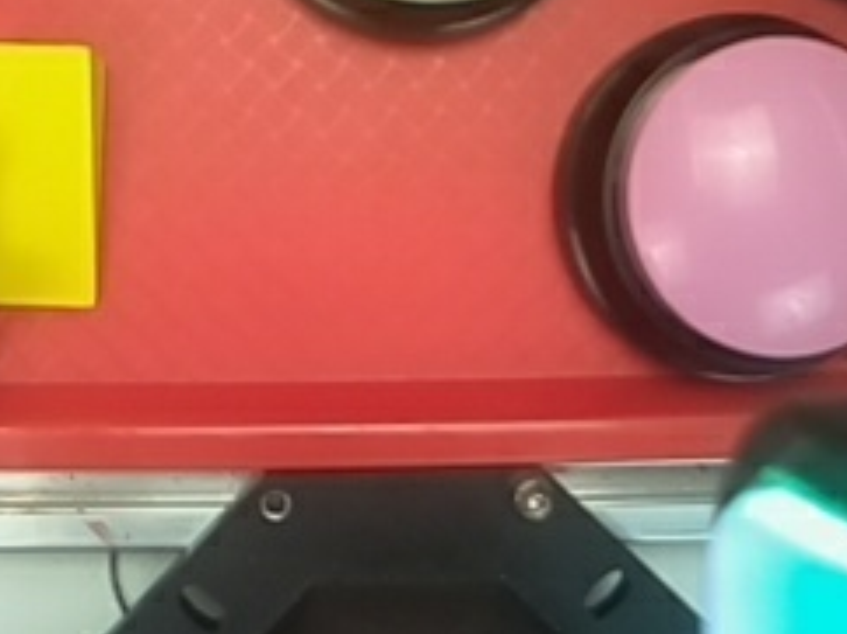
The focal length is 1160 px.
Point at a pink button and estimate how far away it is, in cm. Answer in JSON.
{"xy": [775, 169], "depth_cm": 25.0}
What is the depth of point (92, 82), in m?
0.267
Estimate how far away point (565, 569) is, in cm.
26.0
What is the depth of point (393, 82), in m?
0.282
